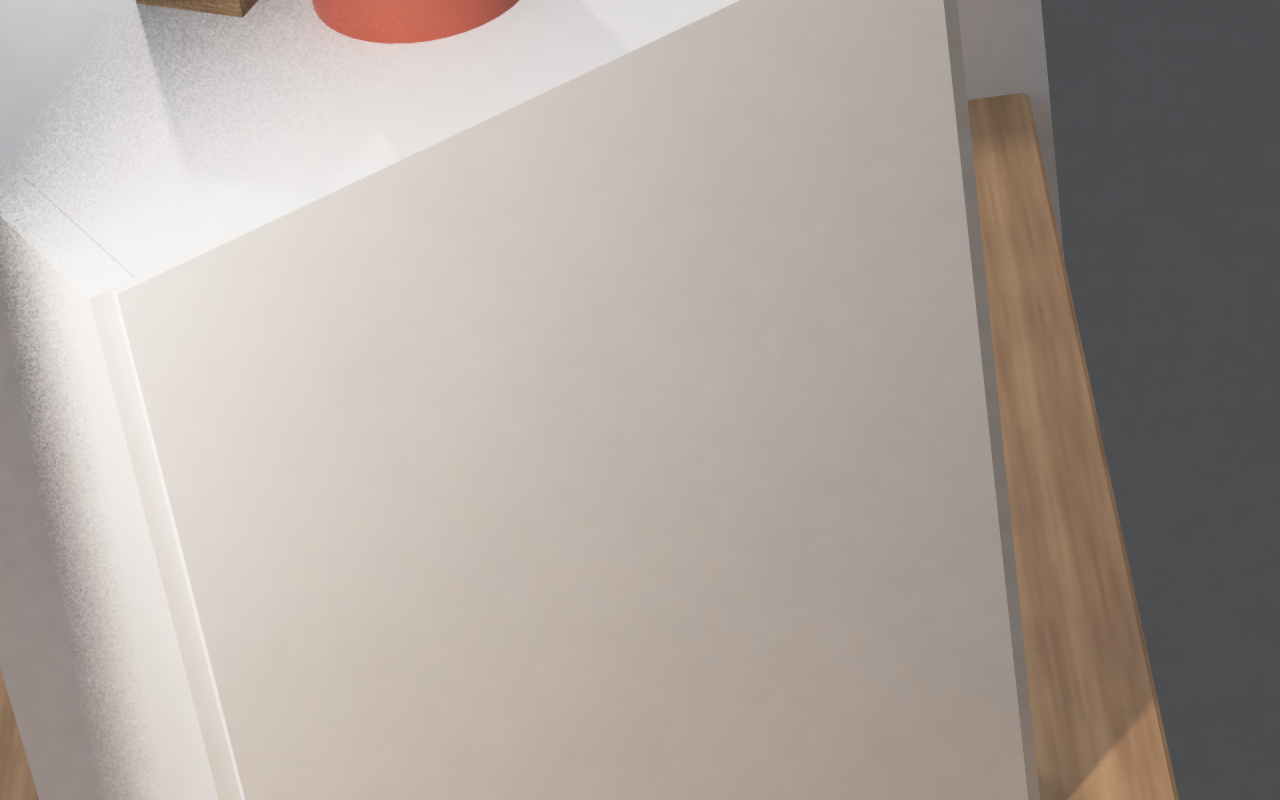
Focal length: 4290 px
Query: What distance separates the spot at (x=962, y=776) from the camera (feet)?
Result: 5.4 ft.
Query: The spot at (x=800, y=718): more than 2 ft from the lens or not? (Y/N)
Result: Y.
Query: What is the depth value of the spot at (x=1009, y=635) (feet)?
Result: 5.3 ft.
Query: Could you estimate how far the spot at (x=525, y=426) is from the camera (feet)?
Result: 4.7 ft.
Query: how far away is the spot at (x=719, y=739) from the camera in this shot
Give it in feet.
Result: 5.1 ft.
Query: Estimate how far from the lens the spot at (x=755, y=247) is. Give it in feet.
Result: 4.8 ft.
